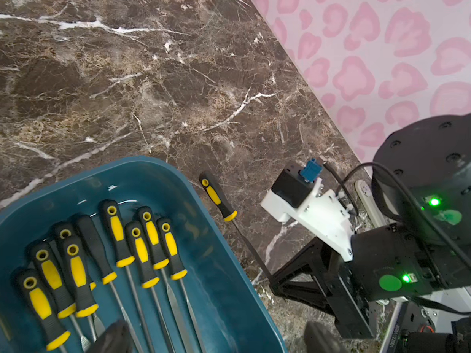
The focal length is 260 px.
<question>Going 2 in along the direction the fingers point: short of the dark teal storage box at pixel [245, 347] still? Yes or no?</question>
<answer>yes</answer>
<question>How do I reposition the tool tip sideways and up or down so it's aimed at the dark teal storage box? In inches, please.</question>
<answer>right 1.2 in / down 6.3 in</answer>
